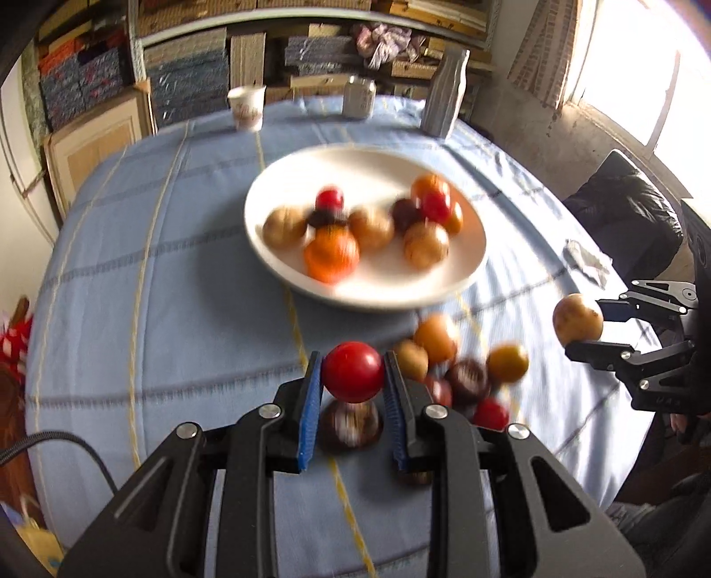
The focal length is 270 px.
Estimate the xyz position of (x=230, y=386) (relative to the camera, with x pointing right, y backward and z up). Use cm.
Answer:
(-9.2, -18.6, -7.1)

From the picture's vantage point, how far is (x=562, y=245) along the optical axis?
0.33 m

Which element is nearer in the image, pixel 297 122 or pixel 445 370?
pixel 445 370

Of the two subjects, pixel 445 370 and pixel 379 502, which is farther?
pixel 445 370

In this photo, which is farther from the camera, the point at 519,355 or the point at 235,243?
the point at 235,243

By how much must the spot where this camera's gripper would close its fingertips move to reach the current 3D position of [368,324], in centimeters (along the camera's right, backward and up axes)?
(1.5, -9.9, 0.9)

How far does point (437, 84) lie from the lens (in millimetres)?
402

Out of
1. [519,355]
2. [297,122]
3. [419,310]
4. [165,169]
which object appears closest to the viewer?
[519,355]

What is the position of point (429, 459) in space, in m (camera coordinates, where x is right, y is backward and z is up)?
(0.022, -0.065, -0.047)

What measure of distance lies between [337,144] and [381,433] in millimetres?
430

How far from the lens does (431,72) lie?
1.04 m

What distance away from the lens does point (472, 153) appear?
1.530ft

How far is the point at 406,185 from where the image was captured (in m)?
0.34

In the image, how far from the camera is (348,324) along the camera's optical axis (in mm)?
228

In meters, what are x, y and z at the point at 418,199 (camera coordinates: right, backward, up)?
(0.069, -0.264, 0.096)

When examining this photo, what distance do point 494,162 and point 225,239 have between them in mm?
506

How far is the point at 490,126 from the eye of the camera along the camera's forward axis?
54.45 inches

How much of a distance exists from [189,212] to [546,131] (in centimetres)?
170.6

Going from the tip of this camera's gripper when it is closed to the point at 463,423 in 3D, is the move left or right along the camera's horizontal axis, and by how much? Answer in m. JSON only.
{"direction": "right", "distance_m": 0.033}

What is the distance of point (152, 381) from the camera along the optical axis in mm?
174

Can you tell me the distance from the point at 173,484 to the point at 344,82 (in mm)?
1530

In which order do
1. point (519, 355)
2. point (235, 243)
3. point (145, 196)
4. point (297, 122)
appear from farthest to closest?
point (297, 122), point (145, 196), point (235, 243), point (519, 355)

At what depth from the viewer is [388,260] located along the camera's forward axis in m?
0.26

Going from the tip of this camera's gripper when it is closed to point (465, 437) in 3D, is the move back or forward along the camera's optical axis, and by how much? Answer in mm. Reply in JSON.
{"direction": "back", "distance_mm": 67}

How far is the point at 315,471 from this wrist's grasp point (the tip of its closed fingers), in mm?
95

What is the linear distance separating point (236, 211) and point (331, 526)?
0.33 metres

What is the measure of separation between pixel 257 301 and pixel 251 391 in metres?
0.08
